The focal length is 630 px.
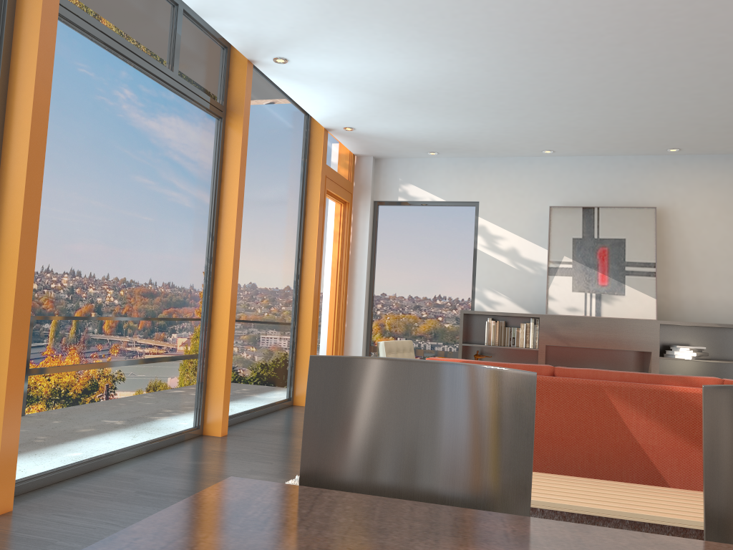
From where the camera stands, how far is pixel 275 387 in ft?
21.9

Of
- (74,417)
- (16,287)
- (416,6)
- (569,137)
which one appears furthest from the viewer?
(569,137)

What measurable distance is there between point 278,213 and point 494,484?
18.1 feet

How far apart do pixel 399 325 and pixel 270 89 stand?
140 inches

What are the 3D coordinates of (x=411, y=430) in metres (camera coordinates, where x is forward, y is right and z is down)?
(1.39, 0.10, 0.35)

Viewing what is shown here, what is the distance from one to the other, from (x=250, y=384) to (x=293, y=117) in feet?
9.43

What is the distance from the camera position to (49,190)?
11.6 ft

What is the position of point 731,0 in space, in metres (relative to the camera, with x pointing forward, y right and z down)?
(3.98, 2.29, -1.69)

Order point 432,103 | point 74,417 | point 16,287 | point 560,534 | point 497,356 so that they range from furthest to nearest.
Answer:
point 497,356 > point 432,103 > point 74,417 > point 16,287 > point 560,534

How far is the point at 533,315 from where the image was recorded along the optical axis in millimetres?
7190

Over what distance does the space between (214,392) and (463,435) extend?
13.6ft

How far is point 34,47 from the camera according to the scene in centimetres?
318

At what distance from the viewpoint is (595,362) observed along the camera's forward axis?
698 centimetres

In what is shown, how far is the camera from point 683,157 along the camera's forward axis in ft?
24.7

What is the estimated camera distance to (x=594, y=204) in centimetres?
777

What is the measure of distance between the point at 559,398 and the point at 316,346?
14.6 ft

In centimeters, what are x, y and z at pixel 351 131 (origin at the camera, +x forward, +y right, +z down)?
(733, -18, -159)

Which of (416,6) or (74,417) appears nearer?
(74,417)

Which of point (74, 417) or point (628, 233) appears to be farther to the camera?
point (628, 233)

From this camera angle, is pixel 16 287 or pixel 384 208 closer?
pixel 16 287

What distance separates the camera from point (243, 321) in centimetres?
589

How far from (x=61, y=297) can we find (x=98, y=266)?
354 millimetres

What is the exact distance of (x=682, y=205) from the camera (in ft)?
24.6
